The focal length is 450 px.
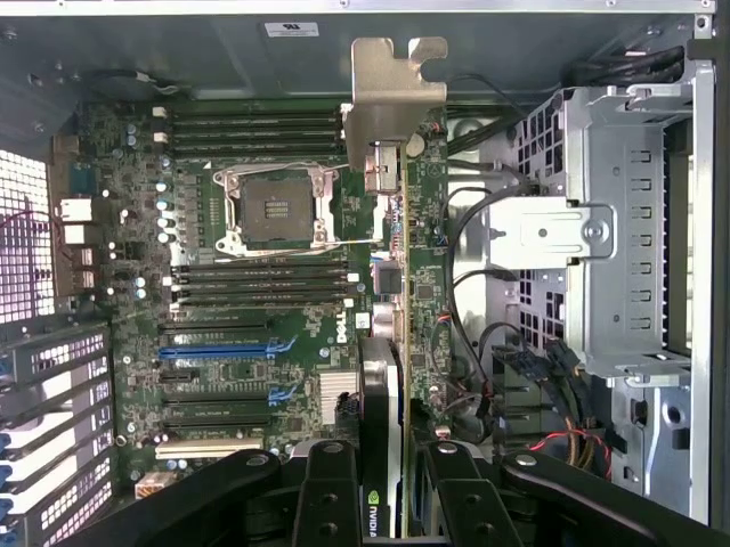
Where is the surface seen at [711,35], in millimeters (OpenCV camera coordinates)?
(189, -132, 242)

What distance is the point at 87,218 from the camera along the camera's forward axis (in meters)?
0.34

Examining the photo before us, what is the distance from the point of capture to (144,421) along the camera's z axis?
1.242ft

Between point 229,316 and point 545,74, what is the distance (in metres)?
0.31

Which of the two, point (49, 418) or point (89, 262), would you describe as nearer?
point (49, 418)

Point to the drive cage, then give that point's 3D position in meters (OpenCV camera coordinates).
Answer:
(592, 227), at (0.155, -0.035, 0.302)

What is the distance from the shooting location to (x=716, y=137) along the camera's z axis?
0.24 metres

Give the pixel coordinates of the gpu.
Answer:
(386, 341)

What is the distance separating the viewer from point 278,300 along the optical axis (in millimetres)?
375

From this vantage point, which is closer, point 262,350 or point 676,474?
point 676,474

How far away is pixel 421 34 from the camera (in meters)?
0.26

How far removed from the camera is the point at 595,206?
30.2 centimetres

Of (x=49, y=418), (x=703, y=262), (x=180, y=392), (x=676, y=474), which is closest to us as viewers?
(x=703, y=262)

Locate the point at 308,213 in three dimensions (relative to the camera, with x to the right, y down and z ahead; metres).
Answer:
(-0.046, -0.054, 0.372)

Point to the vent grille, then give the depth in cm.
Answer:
(23,239), 30.3 cm

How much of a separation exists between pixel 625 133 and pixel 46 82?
38.4 cm

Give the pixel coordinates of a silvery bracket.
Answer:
[382,98]

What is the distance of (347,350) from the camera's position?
0.38m

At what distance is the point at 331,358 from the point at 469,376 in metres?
0.12

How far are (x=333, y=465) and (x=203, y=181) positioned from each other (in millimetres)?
323

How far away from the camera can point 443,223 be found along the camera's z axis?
37.1 centimetres
